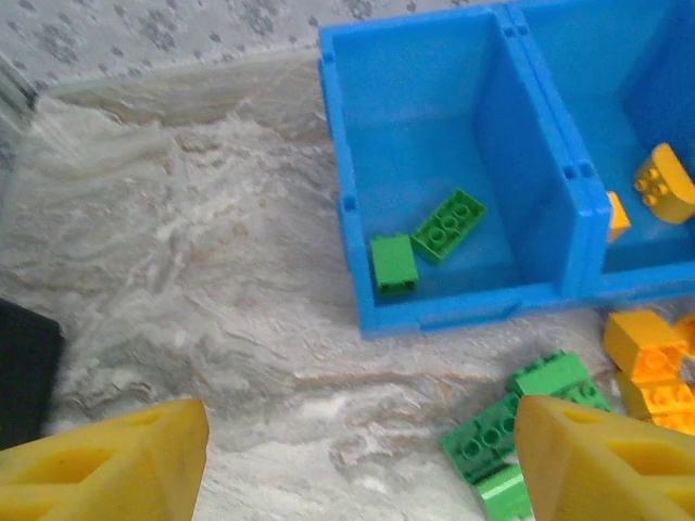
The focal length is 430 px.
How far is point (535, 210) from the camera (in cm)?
31.5
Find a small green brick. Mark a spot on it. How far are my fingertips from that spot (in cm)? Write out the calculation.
Where the fingertips would meet: at (358, 421), depth ≈ 9.3 cm
Small green brick: at (560, 369), depth ≈ 29.6 cm
Ahead = object depth - fingertip depth = 29.6 - 9.3 = 20.3 cm
Right of the fingertips ≈ 14.4 cm
Down from the fingertips ≈ 4.1 cm
Straight-line distance = √(ahead² + right² + down²) = √(20.3² + 14.4² + 4.1²) = 25.2 cm
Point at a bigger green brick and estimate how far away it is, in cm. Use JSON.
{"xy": [476, 447], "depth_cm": 29.1}
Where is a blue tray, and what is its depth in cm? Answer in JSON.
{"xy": [445, 102], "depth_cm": 41.4}
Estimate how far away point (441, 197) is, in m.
0.395
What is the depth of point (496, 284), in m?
0.355
